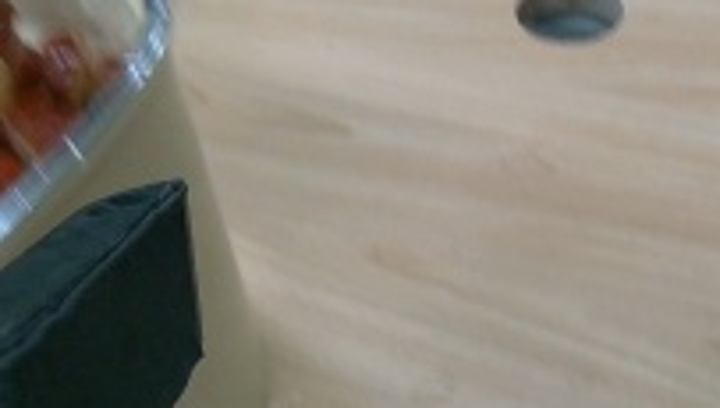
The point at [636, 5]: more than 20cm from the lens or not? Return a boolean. true
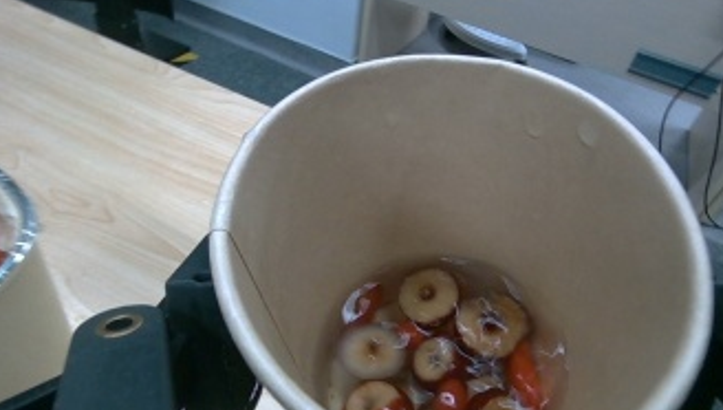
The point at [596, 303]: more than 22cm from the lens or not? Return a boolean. false
